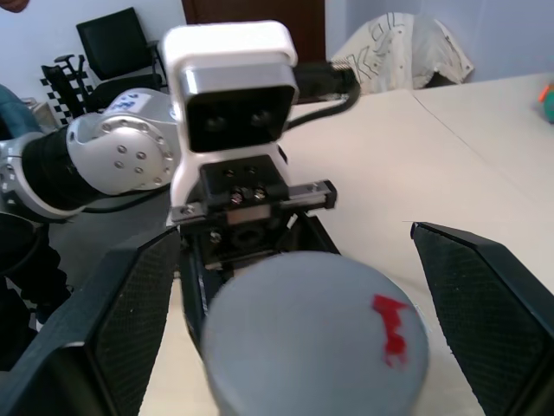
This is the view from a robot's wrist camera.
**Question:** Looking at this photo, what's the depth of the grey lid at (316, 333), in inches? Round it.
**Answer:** From the lens, the grey lid at (316, 333) is about 3 inches away.

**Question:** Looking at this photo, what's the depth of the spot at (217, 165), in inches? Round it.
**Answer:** From the lens, the spot at (217, 165) is about 6 inches away.

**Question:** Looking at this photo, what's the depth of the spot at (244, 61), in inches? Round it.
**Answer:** From the lens, the spot at (244, 61) is about 5 inches away.

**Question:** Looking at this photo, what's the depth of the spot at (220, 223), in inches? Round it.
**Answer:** From the lens, the spot at (220, 223) is about 6 inches away.

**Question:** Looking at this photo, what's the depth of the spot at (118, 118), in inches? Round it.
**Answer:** From the lens, the spot at (118, 118) is about 8 inches away.

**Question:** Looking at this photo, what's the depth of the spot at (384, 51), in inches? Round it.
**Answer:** From the lens, the spot at (384, 51) is about 50 inches away.

